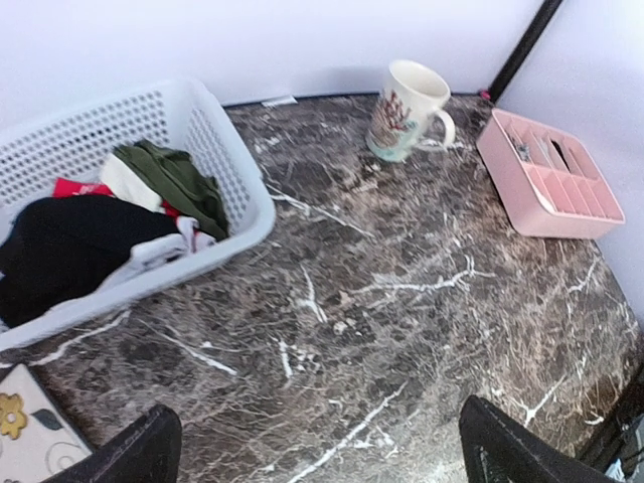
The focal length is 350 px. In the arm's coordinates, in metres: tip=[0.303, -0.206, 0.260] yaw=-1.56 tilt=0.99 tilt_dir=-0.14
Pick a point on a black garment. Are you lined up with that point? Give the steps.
Black garment: at (65, 244)
Going straight down, the gripper lands at: (262, 432)
Offset right in the picture ≈ -0.232 m
Offset up in the picture ≈ 0.162 m
Picture right, in the arm's axes = (cos(yaw), sin(yaw)) = (cos(-1.56), sin(-1.56)) = (0.011, -1.000)
Picture up, in the arm's axes = (-sin(yaw), cos(yaw)) = (1.000, 0.011)
Move = offset right × picture right + offset up × picture up = -0.232 × (0.011, -1.000) + 0.162 × (1.000, 0.011) = (0.159, 0.234) m
Goal = tip + move = (0.303, -0.206) + (0.159, 0.234) = (0.462, 0.028) m
Length of the move = √(0.159² + 0.234²) = 0.283 m
Lined up (within 0.02 m)? 0.283 ≥ 0.02, so no
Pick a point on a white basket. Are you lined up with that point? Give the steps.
White basket: at (175, 115)
Going straight down, the gripper lands at: (262, 432)
Offset right in the picture ≈ -0.142 m
Offset up in the picture ≈ 0.348 m
Picture right, in the arm's axes = (cos(yaw), sin(yaw)) = (cos(-1.56), sin(-1.56)) = (0.011, -1.000)
Picture up, in the arm's axes = (-sin(yaw), cos(yaw)) = (1.000, 0.011)
Move = offset right × picture right + offset up × picture up = -0.142 × (0.011, -1.000) + 0.348 × (1.000, 0.011) = (0.346, 0.146) m
Goal = tip + move = (0.303, -0.206) + (0.346, 0.146) = (0.649, -0.060) m
Length of the move = √(0.346² + 0.146²) = 0.376 m
Lined up (within 0.02 m)? 0.376 ≥ 0.02, so no
